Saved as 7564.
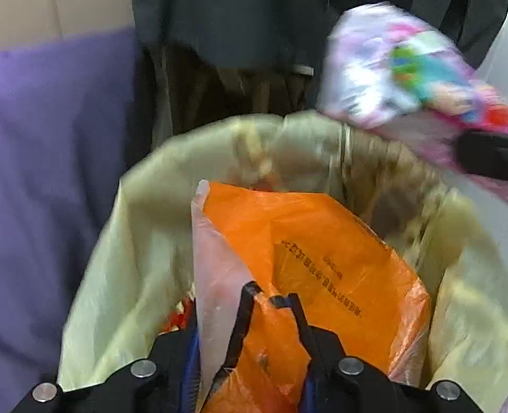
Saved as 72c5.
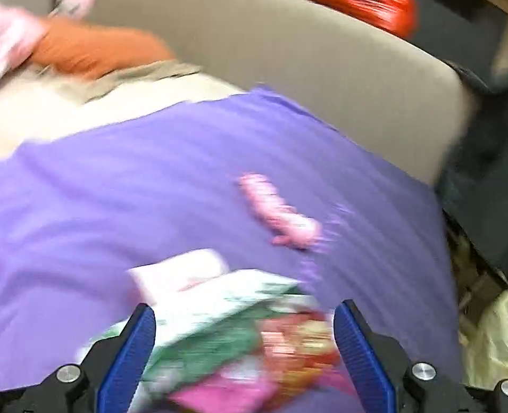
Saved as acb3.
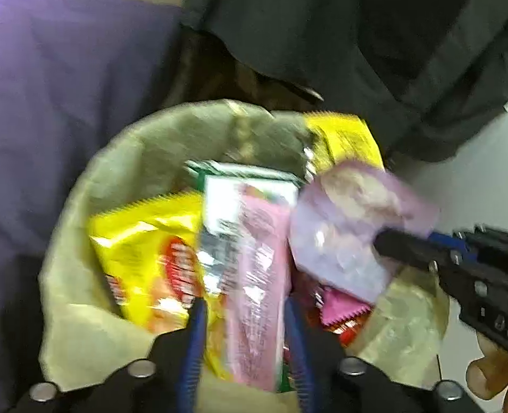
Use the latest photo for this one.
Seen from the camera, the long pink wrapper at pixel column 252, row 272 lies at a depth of 16 centimeters.
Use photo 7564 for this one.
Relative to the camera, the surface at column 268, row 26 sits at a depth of 40 centimeters.
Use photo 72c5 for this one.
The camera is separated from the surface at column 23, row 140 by 37 centimeters.
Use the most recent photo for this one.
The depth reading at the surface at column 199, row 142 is 23 centimeters.
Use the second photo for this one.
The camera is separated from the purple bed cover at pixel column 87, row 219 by 30 centimeters.
